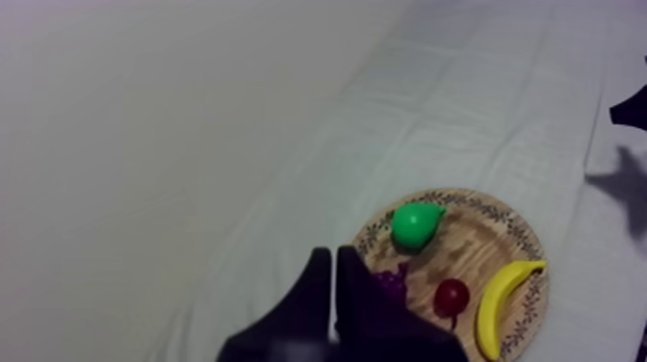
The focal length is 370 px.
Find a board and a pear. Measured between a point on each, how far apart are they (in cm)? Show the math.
Board: at (500, 241), depth ≈ 52.7 cm
Pear: at (416, 223), depth ≈ 54.1 cm
Difference in the image plane ≈ 13.9 cm
Depth difference = 54.1 - 52.7 = 1.4 cm
Straight-line distance = sqrt(difference in the image plane^2 + depth difference^2) = sqrt(13.9^2 + 1.4^2) = 14.0 cm
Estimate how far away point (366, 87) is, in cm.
83.7
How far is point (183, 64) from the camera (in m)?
0.56
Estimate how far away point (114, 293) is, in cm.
55.9
